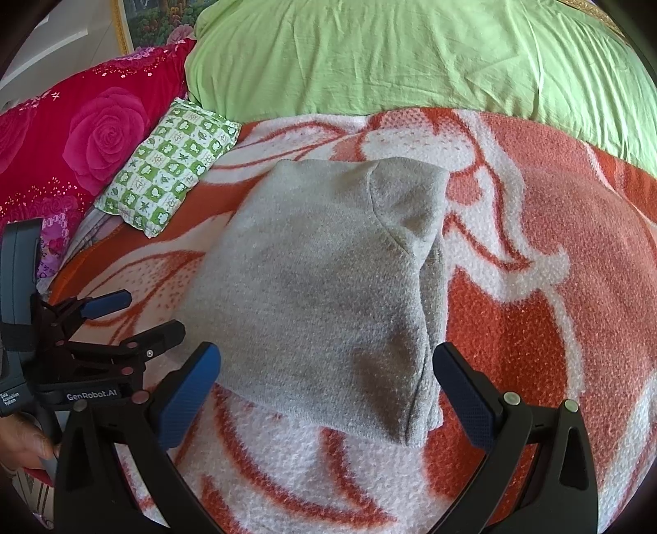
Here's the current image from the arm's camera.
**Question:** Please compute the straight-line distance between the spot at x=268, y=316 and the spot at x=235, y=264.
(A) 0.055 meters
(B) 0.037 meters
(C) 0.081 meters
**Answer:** A

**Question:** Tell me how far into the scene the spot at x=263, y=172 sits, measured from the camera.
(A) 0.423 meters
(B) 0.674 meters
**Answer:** A

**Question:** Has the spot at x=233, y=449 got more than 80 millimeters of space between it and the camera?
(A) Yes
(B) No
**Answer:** A

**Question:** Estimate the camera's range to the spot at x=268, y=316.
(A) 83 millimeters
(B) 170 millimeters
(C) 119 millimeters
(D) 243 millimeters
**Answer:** B

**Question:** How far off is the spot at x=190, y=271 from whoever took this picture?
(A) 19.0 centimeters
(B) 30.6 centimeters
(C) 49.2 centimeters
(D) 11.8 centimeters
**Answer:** B

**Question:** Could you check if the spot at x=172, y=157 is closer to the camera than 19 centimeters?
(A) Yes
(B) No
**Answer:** B

